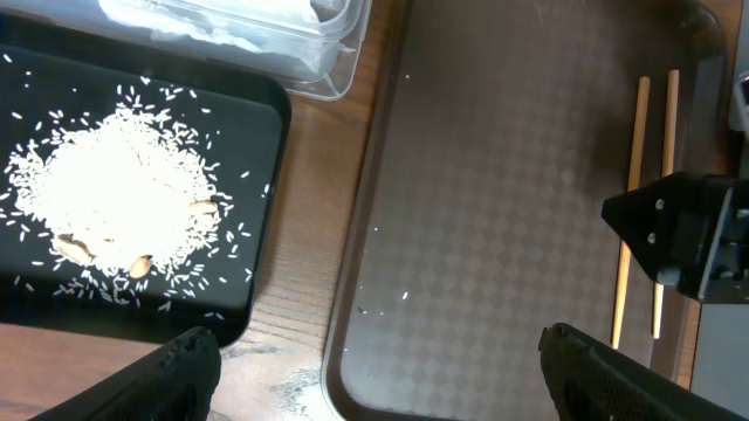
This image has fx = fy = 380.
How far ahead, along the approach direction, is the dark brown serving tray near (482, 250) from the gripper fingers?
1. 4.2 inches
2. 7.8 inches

2

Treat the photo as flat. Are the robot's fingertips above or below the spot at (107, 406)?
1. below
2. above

2

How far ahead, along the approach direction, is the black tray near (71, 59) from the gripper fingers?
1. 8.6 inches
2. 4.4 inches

1

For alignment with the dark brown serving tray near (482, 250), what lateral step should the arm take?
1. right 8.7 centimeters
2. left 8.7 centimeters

1

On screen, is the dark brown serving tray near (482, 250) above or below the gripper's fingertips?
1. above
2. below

1

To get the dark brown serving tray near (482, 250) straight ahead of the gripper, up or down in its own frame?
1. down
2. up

1

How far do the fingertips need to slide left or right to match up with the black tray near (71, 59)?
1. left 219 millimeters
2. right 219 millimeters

1

